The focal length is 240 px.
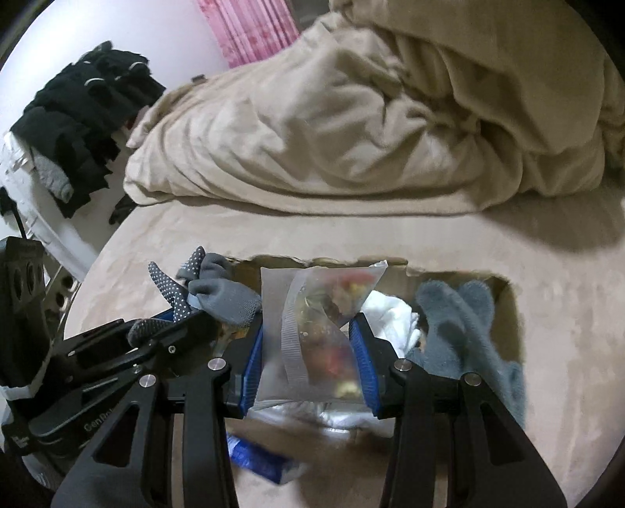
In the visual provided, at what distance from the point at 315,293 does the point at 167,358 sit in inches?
3.54

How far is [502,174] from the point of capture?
198mm

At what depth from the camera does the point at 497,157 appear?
0.648ft

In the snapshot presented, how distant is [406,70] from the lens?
190mm

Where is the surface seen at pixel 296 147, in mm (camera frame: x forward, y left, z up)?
(255, 14, 124)

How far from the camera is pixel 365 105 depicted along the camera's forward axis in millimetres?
206

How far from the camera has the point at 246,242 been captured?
0.314m

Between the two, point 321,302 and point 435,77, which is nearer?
point 321,302

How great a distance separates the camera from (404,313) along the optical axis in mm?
152

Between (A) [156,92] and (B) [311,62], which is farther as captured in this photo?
(A) [156,92]

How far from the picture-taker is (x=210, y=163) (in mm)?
352

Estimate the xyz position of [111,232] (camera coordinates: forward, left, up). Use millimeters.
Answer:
(1332, 1460, 178)

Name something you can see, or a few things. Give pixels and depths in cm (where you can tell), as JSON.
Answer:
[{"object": "clear zip bag", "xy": [312, 332]}, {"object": "fluffy blue-grey sock", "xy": [461, 324], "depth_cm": 12.0}]

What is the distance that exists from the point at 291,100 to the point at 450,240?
0.227m

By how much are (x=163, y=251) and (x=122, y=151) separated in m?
1.451

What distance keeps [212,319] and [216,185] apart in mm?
287

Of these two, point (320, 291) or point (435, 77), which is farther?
point (435, 77)

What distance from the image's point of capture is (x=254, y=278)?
8.04 inches
